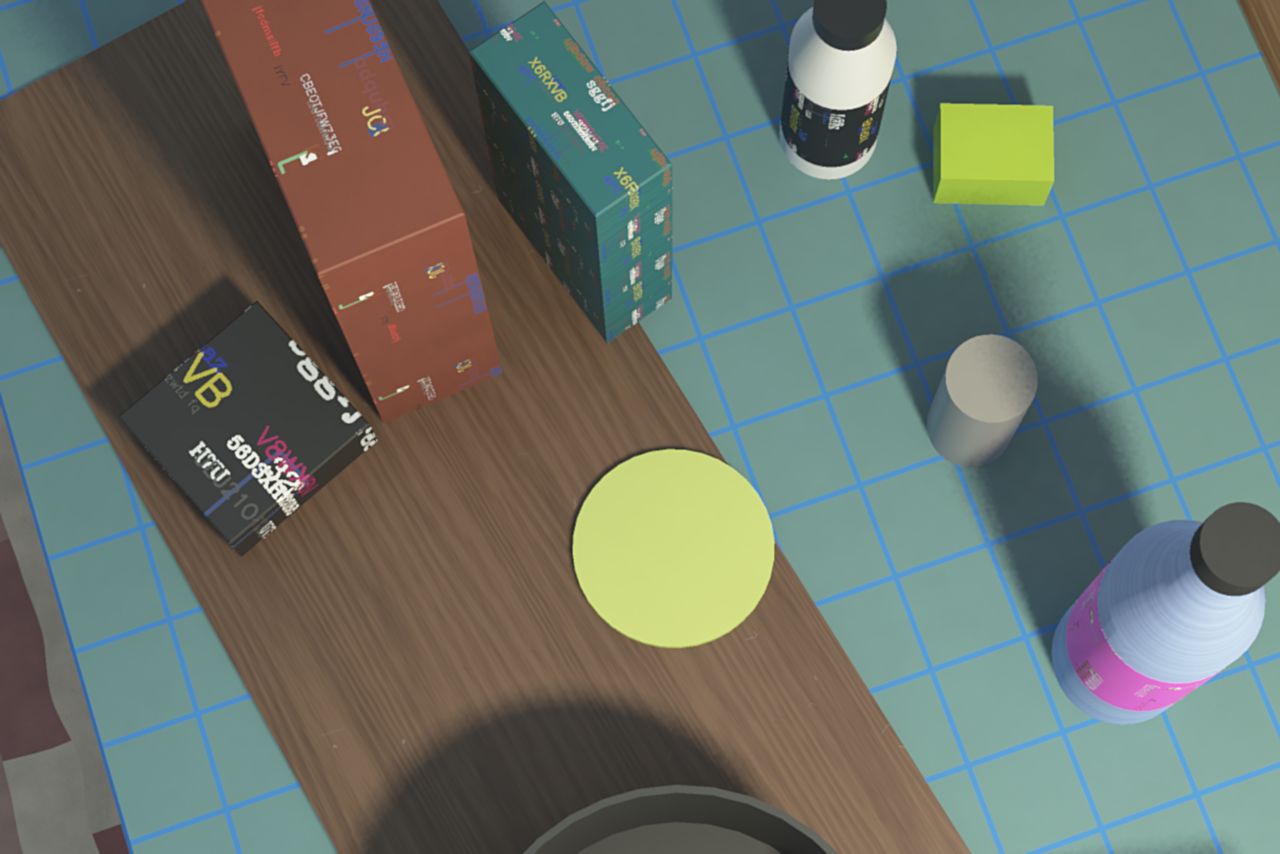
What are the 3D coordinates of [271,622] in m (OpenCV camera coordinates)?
(-0.163, 0.086, 1.041)

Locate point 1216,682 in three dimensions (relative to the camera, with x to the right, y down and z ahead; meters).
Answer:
(0.252, 0.112, 1.032)

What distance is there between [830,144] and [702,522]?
0.585 ft

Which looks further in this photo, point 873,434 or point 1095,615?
point 873,434

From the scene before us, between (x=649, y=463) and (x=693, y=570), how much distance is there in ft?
0.172

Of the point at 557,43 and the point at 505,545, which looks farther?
the point at 505,545

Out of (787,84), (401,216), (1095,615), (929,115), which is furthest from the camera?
(929,115)

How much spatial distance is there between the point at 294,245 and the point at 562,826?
0.318 metres

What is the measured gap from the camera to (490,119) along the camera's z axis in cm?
98.1

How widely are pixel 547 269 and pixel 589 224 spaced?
0.498ft

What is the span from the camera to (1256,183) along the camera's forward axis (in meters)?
1.092

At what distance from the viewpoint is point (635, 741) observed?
1026 mm

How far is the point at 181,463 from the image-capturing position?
3.380ft

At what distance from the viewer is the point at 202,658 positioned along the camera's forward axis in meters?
1.040

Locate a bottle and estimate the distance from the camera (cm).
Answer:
(1167, 613), 86.9 cm

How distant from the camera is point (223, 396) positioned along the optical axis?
3.405ft

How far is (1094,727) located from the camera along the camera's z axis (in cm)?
102.7

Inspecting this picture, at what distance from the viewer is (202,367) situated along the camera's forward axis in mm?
1042
